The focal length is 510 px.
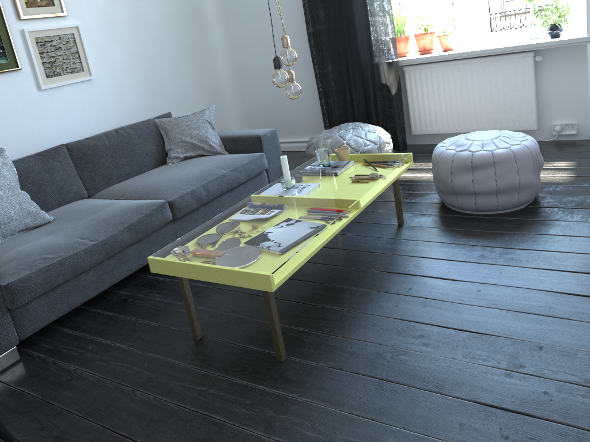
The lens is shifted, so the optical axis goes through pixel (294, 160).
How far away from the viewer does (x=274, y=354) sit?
6.29 feet

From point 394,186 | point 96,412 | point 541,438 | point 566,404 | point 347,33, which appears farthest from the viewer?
point 347,33

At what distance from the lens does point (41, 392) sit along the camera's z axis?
194 centimetres

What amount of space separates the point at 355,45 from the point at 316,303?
2.64 meters

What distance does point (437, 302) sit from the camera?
207 centimetres

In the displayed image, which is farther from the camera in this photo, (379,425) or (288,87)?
(288,87)

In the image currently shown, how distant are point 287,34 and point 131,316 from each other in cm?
310

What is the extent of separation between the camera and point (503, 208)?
277cm

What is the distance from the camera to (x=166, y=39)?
4408mm

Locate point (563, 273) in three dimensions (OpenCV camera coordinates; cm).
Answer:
(112, 47, 211)

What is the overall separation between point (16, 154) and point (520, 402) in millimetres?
3175

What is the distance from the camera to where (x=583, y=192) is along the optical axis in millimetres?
2866

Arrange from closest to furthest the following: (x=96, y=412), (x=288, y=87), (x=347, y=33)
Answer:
(x=96, y=412) → (x=288, y=87) → (x=347, y=33)

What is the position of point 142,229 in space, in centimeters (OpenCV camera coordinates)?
(-81, 36, 268)

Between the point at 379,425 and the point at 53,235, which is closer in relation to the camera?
the point at 379,425

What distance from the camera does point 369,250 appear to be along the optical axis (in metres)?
2.64

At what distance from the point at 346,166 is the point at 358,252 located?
8339 mm

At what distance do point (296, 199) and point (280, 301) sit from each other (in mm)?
8784

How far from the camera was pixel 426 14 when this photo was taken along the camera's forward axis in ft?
14.7

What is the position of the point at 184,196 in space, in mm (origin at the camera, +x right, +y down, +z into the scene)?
(-643, 210, 2955)

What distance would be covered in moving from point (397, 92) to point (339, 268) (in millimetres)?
2098

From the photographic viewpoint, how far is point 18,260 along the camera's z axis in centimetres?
228

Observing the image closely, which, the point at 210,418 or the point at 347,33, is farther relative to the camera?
the point at 347,33
